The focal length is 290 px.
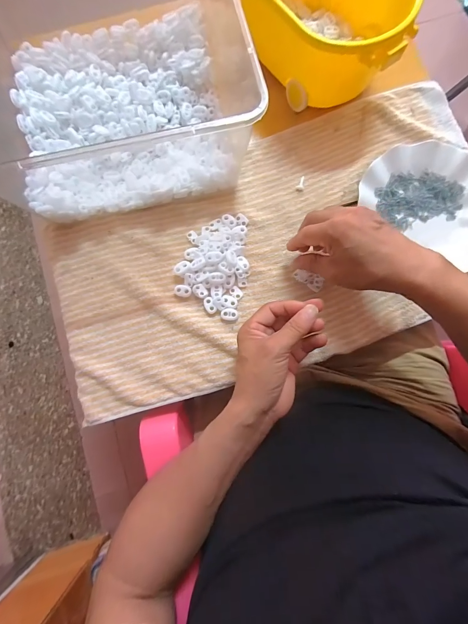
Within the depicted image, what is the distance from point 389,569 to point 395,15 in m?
0.60

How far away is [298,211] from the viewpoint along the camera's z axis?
39.8 centimetres

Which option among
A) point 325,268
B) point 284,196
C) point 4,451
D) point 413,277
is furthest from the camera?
point 4,451

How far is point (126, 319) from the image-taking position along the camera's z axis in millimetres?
371

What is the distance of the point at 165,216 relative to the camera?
39.5cm

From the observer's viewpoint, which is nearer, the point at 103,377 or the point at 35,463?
the point at 103,377

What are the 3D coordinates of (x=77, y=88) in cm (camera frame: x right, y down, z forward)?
(-21.0, -30.0, 38.7)

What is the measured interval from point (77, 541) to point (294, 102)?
1102mm

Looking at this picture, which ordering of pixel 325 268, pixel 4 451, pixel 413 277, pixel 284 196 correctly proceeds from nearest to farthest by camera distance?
pixel 413 277 < pixel 325 268 < pixel 284 196 < pixel 4 451

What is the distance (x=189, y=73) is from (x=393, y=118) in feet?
0.97

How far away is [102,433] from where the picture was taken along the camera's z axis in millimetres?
832

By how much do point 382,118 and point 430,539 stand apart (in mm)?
499

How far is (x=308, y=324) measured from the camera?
295mm

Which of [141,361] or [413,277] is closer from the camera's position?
[413,277]

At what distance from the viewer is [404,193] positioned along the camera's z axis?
0.40 metres

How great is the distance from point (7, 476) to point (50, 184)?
2.737ft

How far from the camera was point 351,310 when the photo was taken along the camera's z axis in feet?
1.24

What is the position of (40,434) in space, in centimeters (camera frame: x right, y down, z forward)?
(-54.9, 34.7, 80.6)

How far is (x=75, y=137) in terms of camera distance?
383mm

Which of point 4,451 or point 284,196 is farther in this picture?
point 4,451

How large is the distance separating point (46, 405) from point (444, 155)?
3.447 ft

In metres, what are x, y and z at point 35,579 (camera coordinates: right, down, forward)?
(-0.456, 0.612, 0.652)

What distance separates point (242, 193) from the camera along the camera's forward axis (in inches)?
15.96
